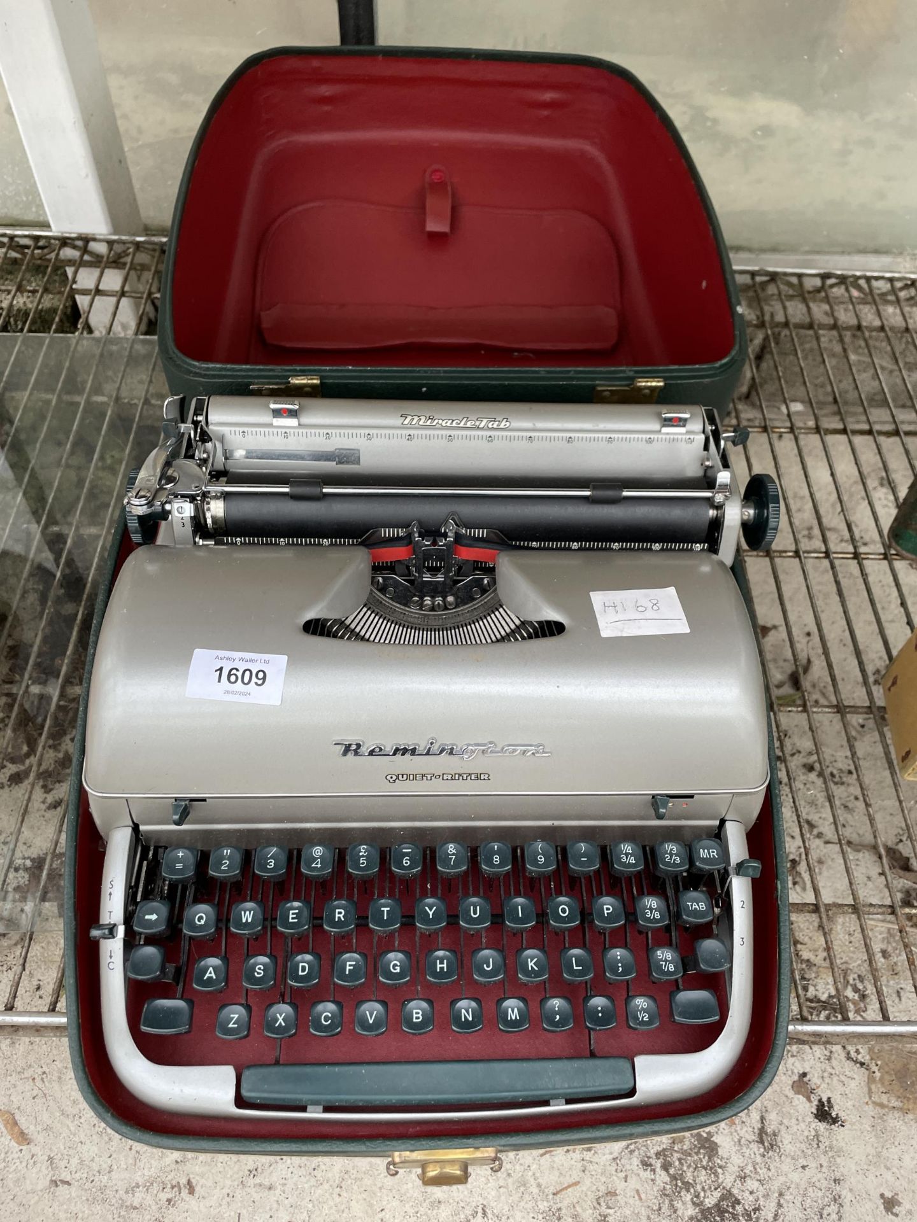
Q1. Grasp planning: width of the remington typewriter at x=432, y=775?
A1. Maybe 30.5 centimetres.

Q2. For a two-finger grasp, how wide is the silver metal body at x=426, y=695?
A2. Approximately 29.2 centimetres.

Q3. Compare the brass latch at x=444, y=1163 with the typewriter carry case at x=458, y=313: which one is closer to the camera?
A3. Should be the brass latch.

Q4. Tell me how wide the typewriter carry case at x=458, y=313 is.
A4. 31.9 centimetres wide.

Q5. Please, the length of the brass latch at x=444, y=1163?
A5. Maybe 4.9 centimetres.

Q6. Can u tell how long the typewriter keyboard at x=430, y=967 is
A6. Estimated 25.0 centimetres.

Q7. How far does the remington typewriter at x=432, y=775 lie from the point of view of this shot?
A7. Roughly 60.1 centimetres from the viewpoint.

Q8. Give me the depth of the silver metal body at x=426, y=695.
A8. Estimated at 59.4 centimetres.

